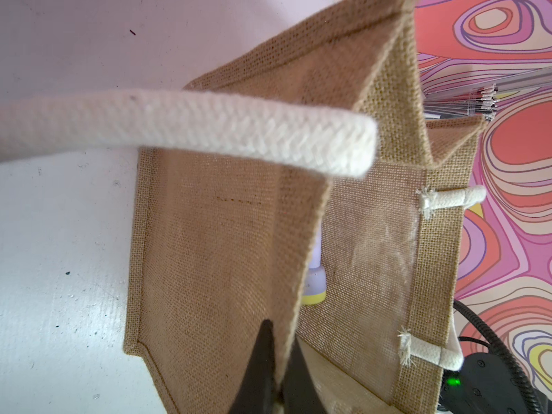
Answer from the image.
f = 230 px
Work out how far point (420, 276) is from the camera's viewpoint. Tell me briefly. About 20.8 centimeters.
Which object lies further away from the lens, point (457, 205) or point (536, 186)? Answer in a sentence. Point (536, 186) is more distant.
Is point (463, 248) nearer the camera than point (402, 290), or is it the reverse? Answer in a sentence. Point (402, 290) is in front.
Figure out whether point (491, 203) or point (310, 36) is nearer the camera. Answer in a sentence. The closer one is point (310, 36).
How far do you reckon point (310, 36) is from point (402, 290)? Tell me briefly. approx 21.4 centimeters
Give the 3D distance separating point (457, 205) and point (463, 248). Answer in a sentence. My estimate is 68.1 centimeters.
Roughly how far is point (536, 186) from point (420, 276) in the actual scene? Tell me briefly. About 70.5 centimeters.
